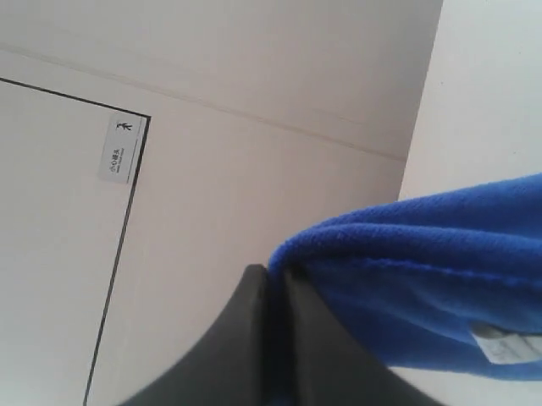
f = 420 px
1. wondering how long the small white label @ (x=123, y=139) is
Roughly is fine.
About 12cm.
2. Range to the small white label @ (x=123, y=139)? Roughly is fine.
About 75cm.
